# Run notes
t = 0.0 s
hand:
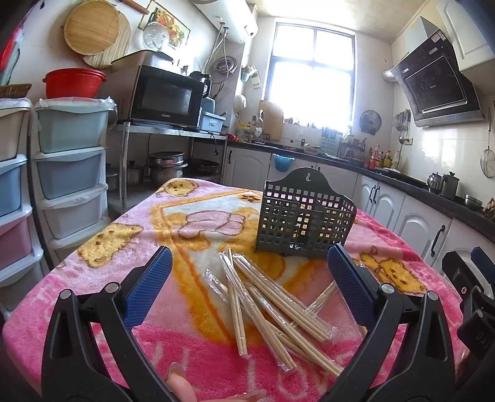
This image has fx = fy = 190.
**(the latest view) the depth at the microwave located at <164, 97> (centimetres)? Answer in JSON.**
{"result_cm": 74.2}

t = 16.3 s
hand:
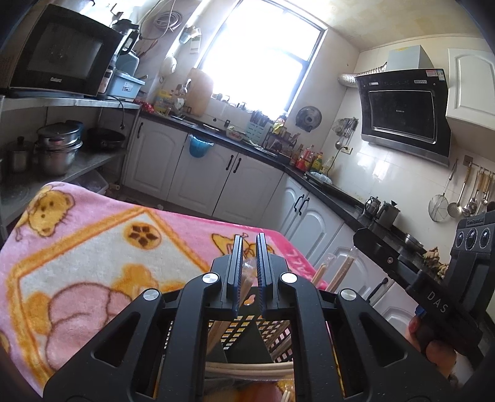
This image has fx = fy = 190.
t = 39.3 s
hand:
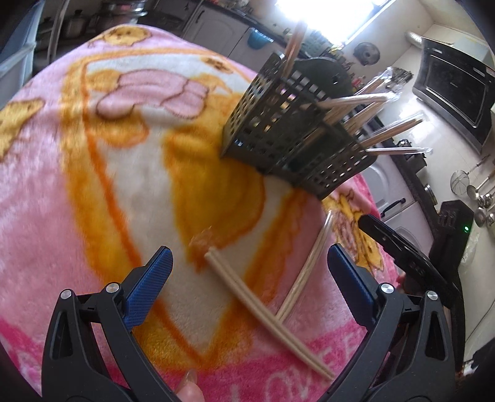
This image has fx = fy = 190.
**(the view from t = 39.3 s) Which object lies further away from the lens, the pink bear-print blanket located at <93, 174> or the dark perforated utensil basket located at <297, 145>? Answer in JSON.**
{"result": "dark perforated utensil basket"}

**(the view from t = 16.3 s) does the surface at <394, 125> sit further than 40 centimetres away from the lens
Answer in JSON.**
{"result": true}

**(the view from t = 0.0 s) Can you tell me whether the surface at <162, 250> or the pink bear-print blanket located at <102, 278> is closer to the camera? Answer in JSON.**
{"result": "surface at <162, 250>"}

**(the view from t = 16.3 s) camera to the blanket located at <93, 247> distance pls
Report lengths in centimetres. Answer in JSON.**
{"result_cm": 26.2}

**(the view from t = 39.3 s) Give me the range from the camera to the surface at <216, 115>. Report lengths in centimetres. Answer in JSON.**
{"result_cm": 24.3}

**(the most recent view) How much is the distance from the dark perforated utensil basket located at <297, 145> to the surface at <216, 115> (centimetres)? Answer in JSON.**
{"result_cm": 12.0}

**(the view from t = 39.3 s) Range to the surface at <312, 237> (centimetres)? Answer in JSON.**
{"result_cm": 21.9}

